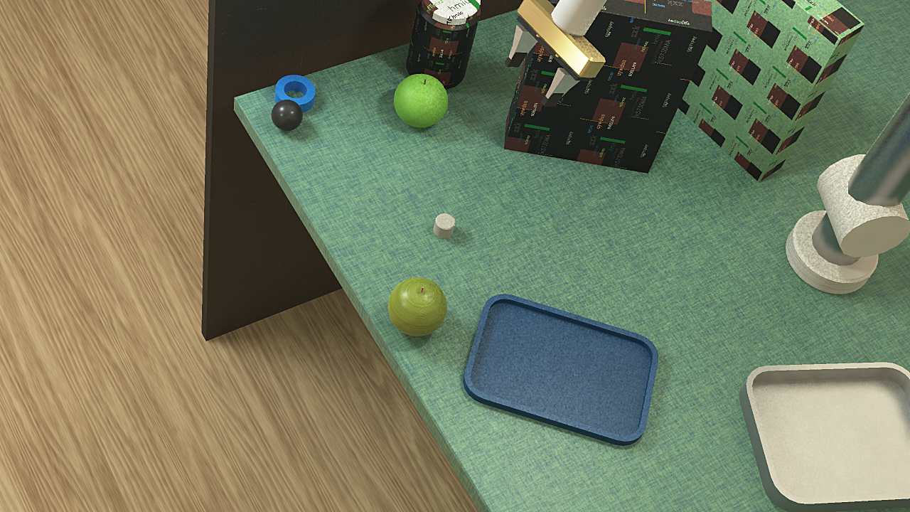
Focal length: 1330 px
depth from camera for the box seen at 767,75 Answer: 5.9 feet
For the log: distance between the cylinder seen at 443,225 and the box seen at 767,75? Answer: 1.6 feet
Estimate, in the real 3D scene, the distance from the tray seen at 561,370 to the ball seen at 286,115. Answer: 1.7 feet
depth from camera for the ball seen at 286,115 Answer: 5.9 feet
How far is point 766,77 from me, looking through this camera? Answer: 5.9 feet
